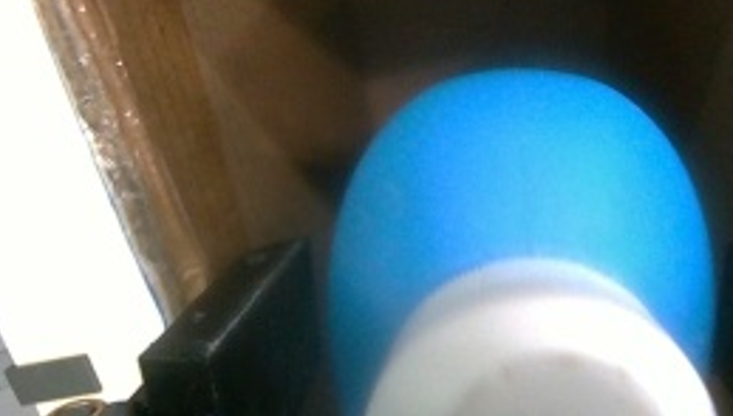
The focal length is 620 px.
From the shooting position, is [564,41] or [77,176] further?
[77,176]

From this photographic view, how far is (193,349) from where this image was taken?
6.9cm

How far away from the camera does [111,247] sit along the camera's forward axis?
29.8cm

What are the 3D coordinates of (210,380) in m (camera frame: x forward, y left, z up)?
(0.068, 0.017, -0.019)

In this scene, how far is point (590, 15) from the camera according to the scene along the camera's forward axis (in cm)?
21.5

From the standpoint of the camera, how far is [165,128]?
0.094 meters

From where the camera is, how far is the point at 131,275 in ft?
0.982

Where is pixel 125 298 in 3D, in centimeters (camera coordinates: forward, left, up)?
(30.3, 11.1, -4.3)

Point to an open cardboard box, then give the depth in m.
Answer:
(137, 106), 0.088 m

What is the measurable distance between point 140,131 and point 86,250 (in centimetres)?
23.6

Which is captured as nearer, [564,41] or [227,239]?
[227,239]

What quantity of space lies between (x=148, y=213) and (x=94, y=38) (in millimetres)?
23

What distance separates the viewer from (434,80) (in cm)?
23.3

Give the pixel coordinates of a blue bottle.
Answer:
(519, 219)

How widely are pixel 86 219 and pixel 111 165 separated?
230mm

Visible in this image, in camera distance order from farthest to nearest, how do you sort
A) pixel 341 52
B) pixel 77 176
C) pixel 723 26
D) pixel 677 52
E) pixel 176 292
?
pixel 77 176 → pixel 341 52 → pixel 677 52 → pixel 723 26 → pixel 176 292

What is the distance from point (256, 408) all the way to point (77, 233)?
251 millimetres

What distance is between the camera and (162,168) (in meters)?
0.091

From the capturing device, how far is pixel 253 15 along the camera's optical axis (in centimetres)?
13.7
